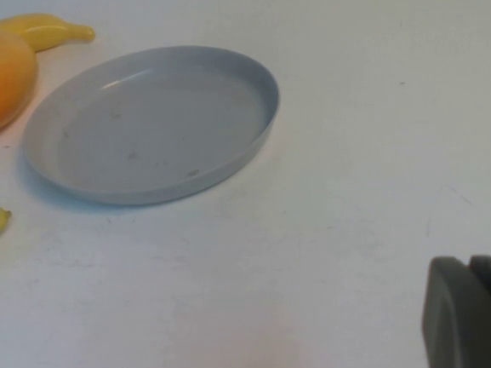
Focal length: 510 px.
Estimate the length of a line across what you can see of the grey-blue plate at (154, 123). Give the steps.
Physical size ≈ 18.4 cm
Edges: (23, 159), (279, 95)
Size in the image = √((279 - 23)² + (159 - 95)²) = 264 px
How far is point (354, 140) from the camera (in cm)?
36.3
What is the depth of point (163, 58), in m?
0.446
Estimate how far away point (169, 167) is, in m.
0.355
